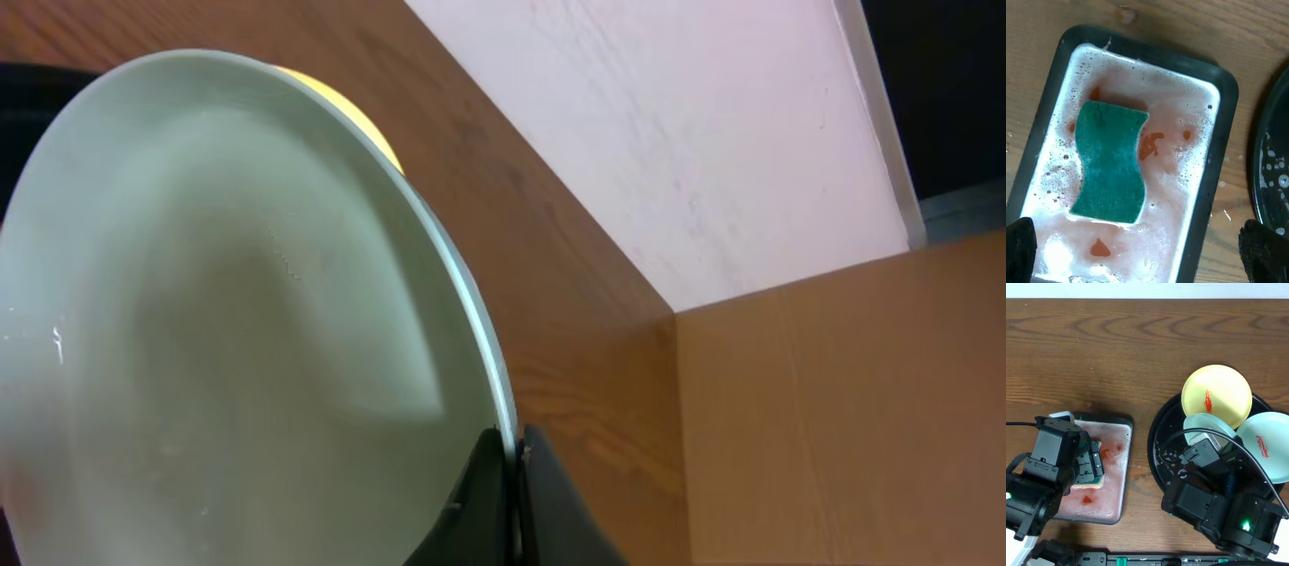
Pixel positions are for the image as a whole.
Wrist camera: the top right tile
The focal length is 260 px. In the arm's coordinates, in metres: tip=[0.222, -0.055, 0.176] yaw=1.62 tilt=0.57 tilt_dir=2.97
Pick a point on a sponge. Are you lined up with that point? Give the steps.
Sponge: pixel (1110, 163)
Going straight down, the gripper lands at: (1114, 190)
Offset right in the picture ≈ -0.004 m
Offset up in the picture ≈ 0.027 m
Picture right, in the arm's axes = (cos(yaw), sin(yaw)) = (cos(1.62), sin(1.62)) = (-0.049, 0.999)
Picture up, in the arm's axes = (-sin(yaw), cos(yaw)) = (-0.999, -0.049)
Move = offset right × picture right + offset up × picture up = -0.004 × (-0.049, 0.999) + 0.027 × (-0.999, -0.049) = (-0.027, -0.005) m
Target = tip + move = (0.222, -0.055) + (-0.027, -0.005) = (0.195, -0.060) m
Length of the move = √((-0.027)² + (-0.005)²) = 0.027 m
Lined up (within 0.02 m)? 0.027 ≥ 0.02, so no
